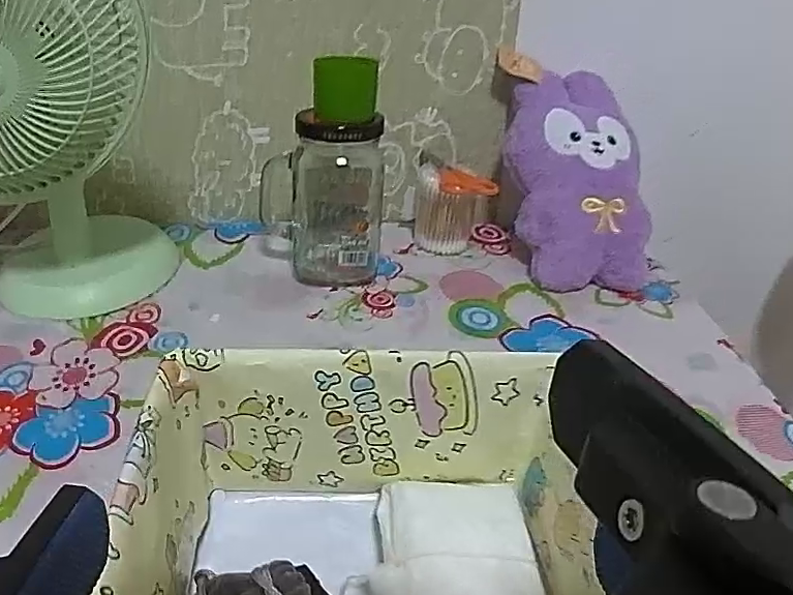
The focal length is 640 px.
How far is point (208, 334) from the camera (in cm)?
46.9
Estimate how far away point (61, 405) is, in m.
0.389
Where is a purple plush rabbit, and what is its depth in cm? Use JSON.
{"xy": [580, 179], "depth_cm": 52.1}
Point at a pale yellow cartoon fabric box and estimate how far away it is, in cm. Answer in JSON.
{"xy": [239, 391], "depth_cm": 28.8}
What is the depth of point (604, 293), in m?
0.540
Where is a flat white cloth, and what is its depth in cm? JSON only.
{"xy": [285, 521], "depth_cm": 30.7}
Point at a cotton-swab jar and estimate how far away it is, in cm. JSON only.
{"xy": [451, 210], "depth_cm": 56.8}
